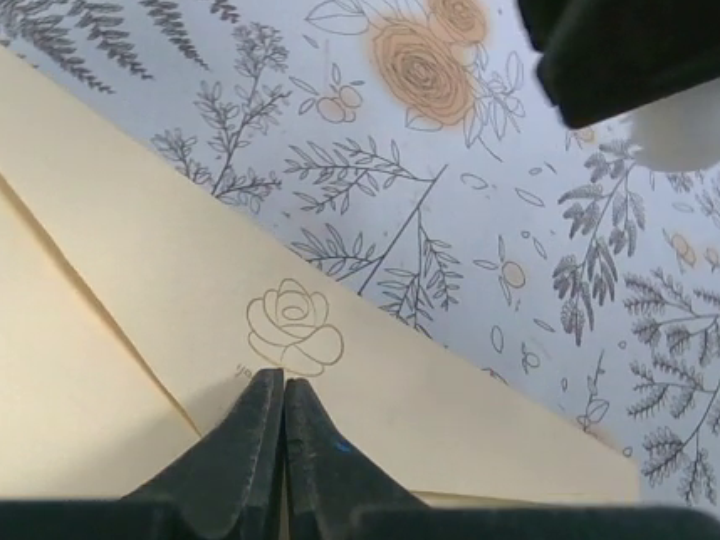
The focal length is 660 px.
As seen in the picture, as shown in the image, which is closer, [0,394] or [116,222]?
[0,394]

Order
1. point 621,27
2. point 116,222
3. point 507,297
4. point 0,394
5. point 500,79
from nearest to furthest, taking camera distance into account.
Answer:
point 621,27 → point 0,394 → point 116,222 → point 507,297 → point 500,79

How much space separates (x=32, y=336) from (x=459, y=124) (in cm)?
15.8

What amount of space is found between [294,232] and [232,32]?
6.5 cm

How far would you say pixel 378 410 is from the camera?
16.5 centimetres

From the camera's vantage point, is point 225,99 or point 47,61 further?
point 225,99

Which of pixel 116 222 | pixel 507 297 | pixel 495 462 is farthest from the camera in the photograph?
pixel 507 297

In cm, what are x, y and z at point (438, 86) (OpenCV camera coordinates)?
(2.7, -6.3, 23.5)

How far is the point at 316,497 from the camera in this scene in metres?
0.078

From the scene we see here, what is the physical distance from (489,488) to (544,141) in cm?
13.8

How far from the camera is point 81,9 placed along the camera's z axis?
6.65 inches

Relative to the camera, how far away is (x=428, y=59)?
239 mm

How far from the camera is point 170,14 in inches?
7.26

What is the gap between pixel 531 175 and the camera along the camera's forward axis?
24.3cm

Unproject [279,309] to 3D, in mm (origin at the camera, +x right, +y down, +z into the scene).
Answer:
(-20, 10, 162)

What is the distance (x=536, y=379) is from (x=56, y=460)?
0.453 ft

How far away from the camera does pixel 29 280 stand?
0.131 metres

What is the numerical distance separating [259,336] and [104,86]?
7.5 cm

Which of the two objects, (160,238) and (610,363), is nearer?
(160,238)

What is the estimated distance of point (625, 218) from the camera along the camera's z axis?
263 mm

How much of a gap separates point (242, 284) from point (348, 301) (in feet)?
0.099

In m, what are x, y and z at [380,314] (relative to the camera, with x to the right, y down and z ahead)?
(0.005, 0.012, 0.178)

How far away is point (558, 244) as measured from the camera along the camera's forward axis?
234mm
